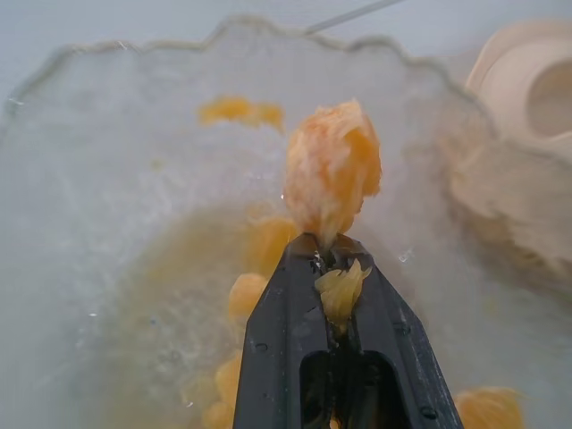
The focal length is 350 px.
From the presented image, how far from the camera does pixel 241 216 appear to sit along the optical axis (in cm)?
15.1

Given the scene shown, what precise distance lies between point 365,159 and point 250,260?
7.0 centimetres

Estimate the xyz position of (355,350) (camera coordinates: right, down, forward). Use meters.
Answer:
(0.012, 0.023, 0.061)

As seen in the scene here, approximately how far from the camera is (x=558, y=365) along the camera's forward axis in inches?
5.56

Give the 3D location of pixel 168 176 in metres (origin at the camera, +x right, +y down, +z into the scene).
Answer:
(-0.051, -0.018, 0.155)

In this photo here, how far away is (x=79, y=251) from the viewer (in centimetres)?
13.9

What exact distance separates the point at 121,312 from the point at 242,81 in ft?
0.383

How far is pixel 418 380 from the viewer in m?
0.056

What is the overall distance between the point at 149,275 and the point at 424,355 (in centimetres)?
11.3

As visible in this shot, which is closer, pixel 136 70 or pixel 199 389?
pixel 199 389

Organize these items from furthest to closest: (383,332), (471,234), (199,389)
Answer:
(471,234), (199,389), (383,332)

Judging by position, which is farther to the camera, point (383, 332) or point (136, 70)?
point (136, 70)

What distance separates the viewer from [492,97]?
15.5 centimetres

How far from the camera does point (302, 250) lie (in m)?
0.086

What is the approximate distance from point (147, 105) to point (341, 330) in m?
0.139

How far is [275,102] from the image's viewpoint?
169 mm

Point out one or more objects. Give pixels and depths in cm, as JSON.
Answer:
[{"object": "orange segment", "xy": [333, 165], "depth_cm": 8.7}]

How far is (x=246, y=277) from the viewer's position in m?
0.134
